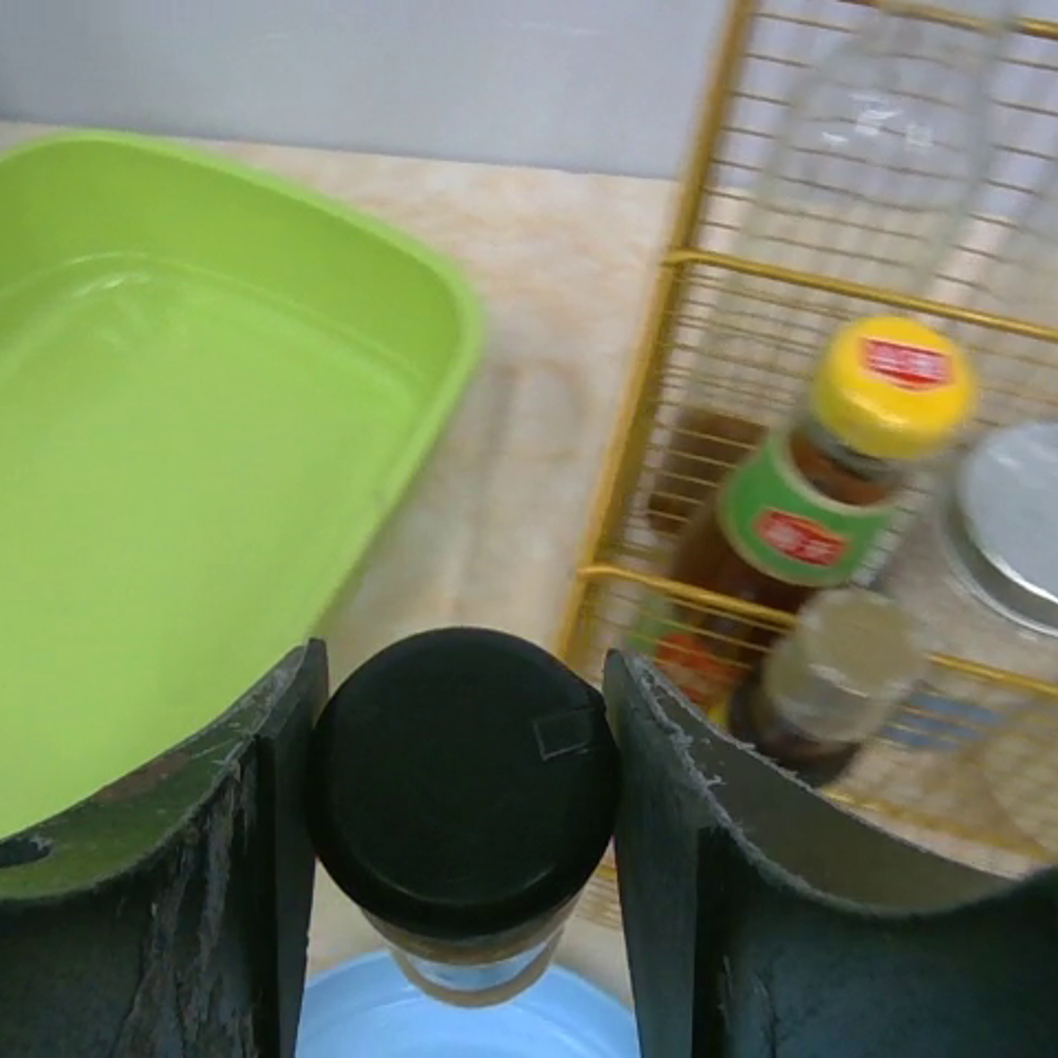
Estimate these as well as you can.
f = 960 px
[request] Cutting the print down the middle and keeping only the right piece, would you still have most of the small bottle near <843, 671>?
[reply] Yes
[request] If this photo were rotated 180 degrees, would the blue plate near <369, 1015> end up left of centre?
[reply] No
